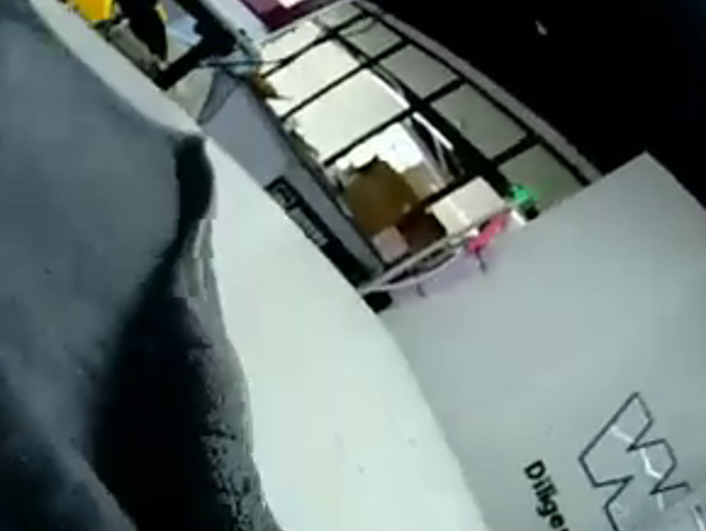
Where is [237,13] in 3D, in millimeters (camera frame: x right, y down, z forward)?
(-140, -363, 654)

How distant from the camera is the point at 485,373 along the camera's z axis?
8.608 feet

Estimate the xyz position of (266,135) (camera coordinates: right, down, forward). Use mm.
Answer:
(-378, -623, 2355)

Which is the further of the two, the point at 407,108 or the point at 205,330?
the point at 407,108

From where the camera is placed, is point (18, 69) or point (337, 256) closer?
point (18, 69)

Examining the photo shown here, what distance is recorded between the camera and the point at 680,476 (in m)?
2.06

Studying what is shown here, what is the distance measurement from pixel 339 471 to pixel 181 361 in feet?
0.63

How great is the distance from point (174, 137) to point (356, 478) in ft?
1.04

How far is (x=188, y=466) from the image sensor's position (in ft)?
0.45

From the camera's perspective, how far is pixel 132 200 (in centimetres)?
26.9

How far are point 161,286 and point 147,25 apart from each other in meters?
0.25

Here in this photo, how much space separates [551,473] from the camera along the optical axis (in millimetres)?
2318

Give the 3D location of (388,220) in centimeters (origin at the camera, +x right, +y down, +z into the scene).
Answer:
(23.2, -29.6, 335.3)

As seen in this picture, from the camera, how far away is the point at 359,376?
21.95 inches

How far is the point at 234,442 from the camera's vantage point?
5.93 inches

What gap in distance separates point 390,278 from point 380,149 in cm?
206.1

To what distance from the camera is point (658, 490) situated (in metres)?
2.06

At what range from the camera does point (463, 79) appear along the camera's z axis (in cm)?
457.4

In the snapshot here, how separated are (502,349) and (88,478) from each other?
8.853 ft

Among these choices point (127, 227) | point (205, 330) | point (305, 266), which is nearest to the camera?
point (205, 330)

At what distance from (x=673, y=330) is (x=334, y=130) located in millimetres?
3507

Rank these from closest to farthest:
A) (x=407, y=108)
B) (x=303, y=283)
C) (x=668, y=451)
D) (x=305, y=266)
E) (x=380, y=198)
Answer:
(x=303, y=283)
(x=305, y=266)
(x=668, y=451)
(x=380, y=198)
(x=407, y=108)

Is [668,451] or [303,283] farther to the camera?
[668,451]
